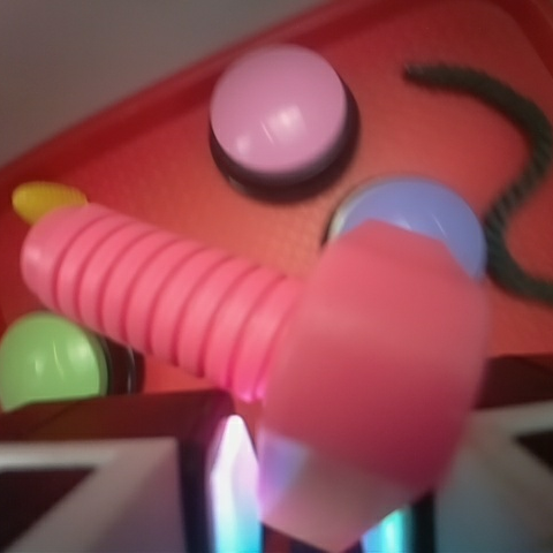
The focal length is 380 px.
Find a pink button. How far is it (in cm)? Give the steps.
Pixel: (279, 103)
Edges: (210, 111), (347, 111)
Size in pixels = 347 − 210 = 137 px
True size ≈ 7.1 cm
Distance from the camera = focal length × true size ÷ size in pixels = 380 × 7.1 ÷ 137 = 19.7 cm
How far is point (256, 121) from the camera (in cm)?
19.1
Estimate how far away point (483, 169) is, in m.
0.21
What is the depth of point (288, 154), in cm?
19.1
